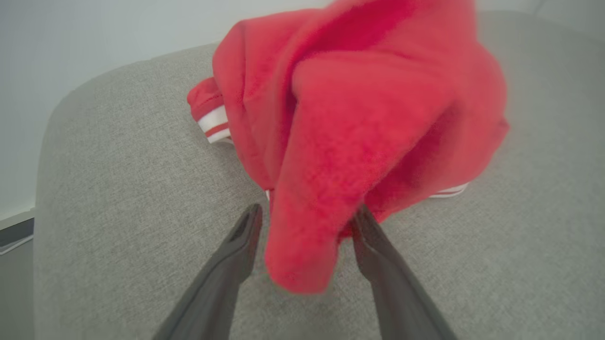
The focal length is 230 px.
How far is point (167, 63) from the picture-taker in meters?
0.234

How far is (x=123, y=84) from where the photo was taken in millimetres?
208
